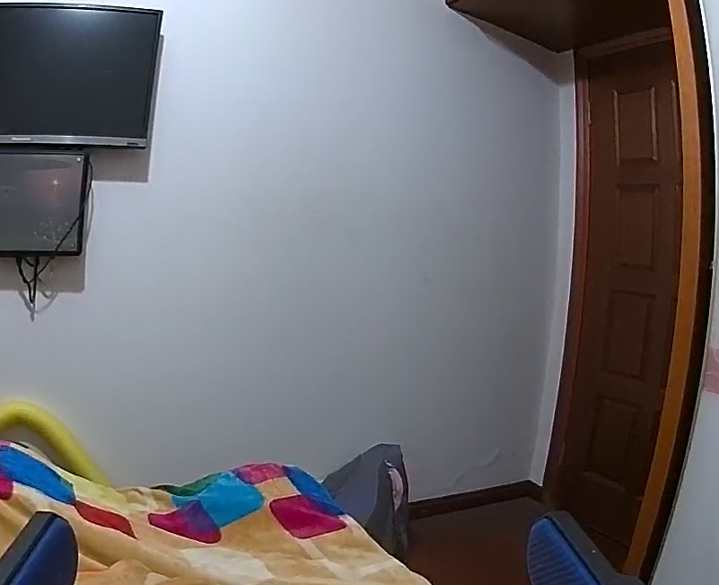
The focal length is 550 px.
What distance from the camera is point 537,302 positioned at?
2.318 meters

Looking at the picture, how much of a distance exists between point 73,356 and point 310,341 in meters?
0.760

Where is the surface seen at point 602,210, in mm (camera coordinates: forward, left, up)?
(2136, -1014, 360)

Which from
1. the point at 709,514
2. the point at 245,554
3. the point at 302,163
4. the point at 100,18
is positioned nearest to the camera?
the point at 245,554

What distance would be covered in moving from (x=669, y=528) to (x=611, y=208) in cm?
135.2

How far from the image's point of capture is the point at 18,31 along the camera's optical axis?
1.228 metres

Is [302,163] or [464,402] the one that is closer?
[302,163]

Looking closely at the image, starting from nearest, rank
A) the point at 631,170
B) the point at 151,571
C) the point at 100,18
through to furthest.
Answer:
1. the point at 151,571
2. the point at 100,18
3. the point at 631,170

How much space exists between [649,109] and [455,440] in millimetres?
1566

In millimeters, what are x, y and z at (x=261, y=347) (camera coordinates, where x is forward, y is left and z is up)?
(1729, 309, -172)

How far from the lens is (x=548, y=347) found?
2374 mm

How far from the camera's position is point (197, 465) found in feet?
5.408

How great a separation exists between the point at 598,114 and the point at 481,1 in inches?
27.11

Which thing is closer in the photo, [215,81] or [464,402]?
[215,81]

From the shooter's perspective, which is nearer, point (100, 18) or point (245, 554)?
point (245, 554)

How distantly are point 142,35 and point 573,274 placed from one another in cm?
189.2

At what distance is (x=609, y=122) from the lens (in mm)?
2100

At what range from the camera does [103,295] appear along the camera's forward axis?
1.483 meters

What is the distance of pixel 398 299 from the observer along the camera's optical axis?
196.6cm

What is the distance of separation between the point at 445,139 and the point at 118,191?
3.883ft

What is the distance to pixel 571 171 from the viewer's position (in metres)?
2.292

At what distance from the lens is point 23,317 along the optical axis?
136.9 centimetres

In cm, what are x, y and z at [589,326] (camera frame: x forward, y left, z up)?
(219.0, -97.2, -12.1)
